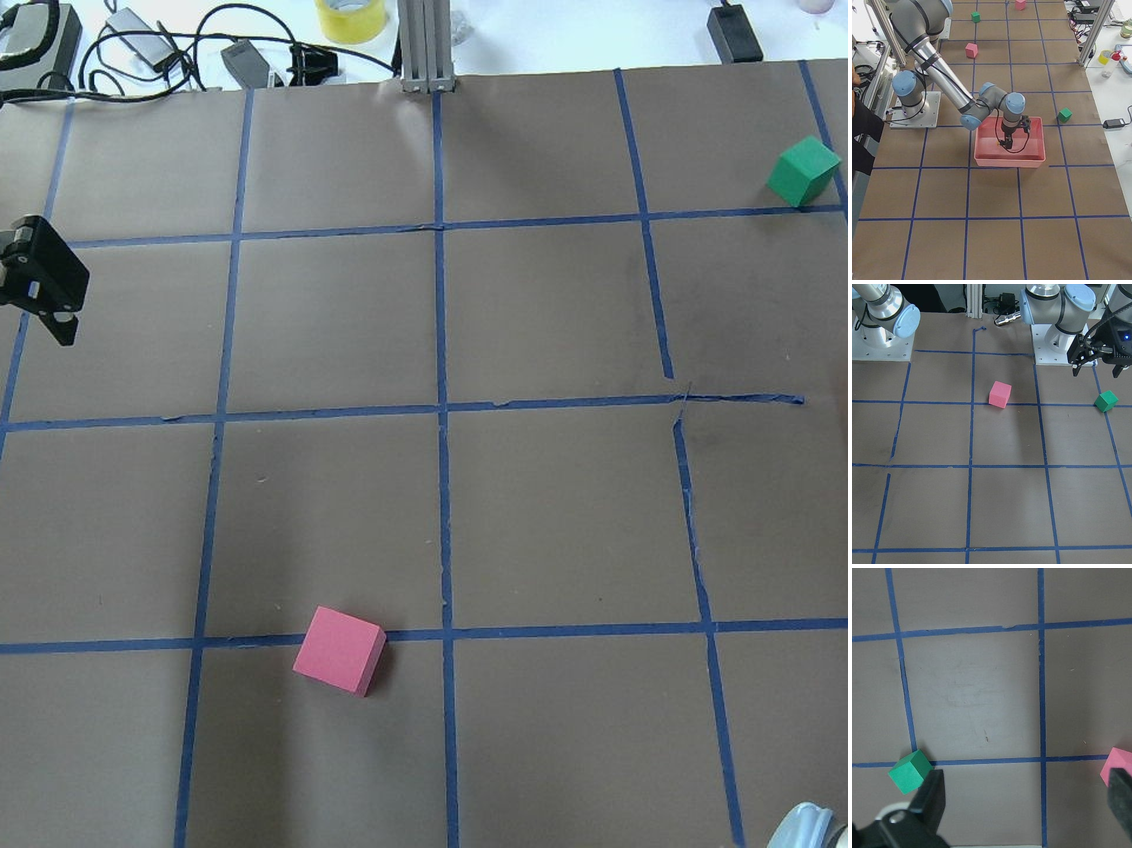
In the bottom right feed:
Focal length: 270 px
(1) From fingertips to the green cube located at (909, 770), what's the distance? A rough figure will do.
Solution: 35 cm
